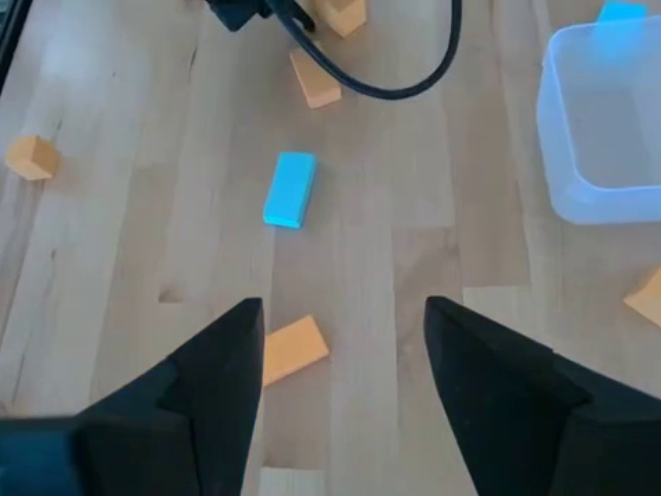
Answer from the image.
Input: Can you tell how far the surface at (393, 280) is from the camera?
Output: 13.5 inches
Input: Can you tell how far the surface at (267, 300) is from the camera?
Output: 13.8 inches
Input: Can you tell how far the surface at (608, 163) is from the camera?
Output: 13.6 inches
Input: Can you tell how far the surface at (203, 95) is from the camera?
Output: 17.0 inches
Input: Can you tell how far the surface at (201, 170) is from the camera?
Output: 15.9 inches
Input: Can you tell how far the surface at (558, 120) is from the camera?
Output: 12.2 inches
